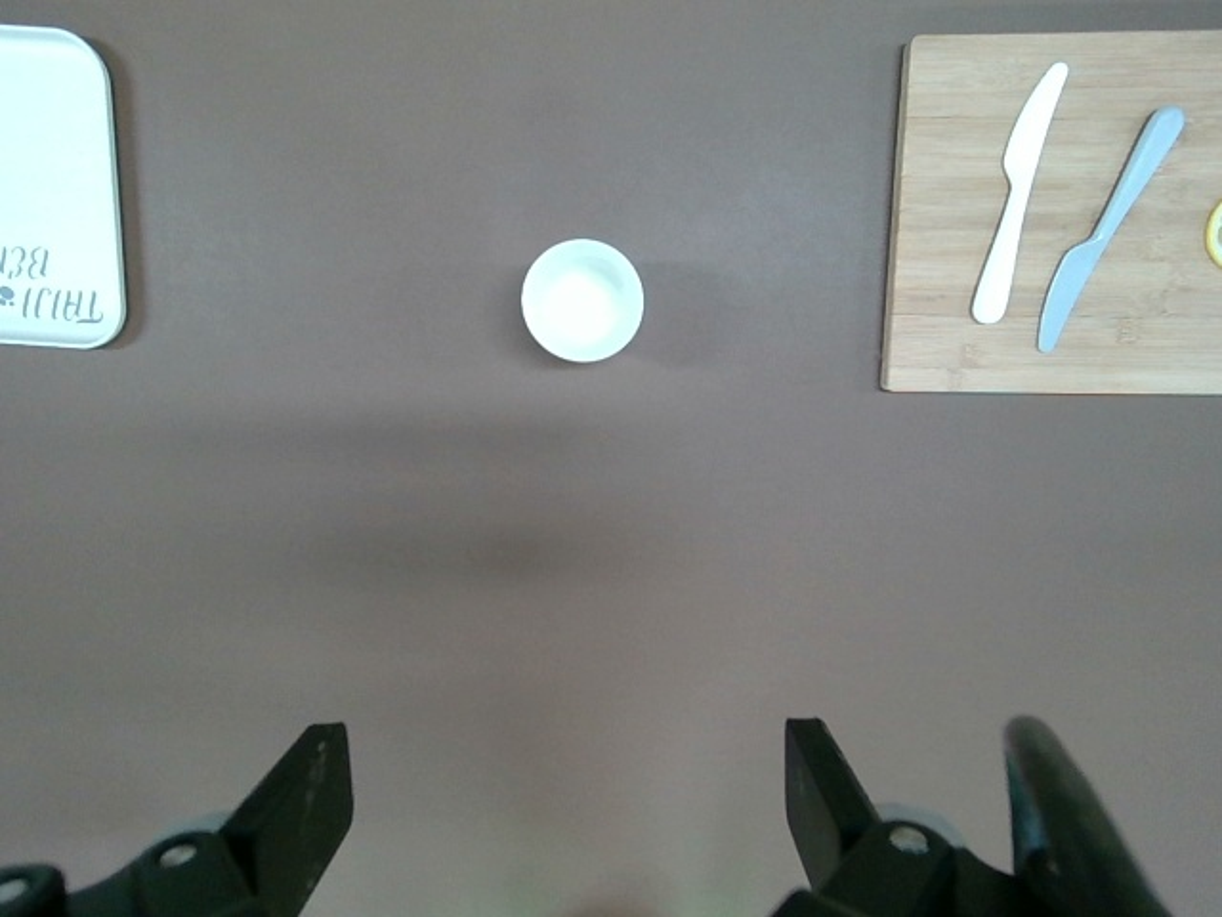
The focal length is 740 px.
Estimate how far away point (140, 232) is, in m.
0.545
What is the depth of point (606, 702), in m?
0.601
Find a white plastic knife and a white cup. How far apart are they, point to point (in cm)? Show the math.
White plastic knife: pixel (1028, 134), depth ≈ 49.4 cm
White cup: pixel (583, 295), depth ≈ 47.5 cm
Offset across the image ≈ 32.0 cm
Depth offset = 49.4 - 47.5 = 1.9 cm
Straight-line distance = √(offset across the image² + depth offset²) = √(32.0² + 1.9²) = 32.1 cm
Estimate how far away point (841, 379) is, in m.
0.546
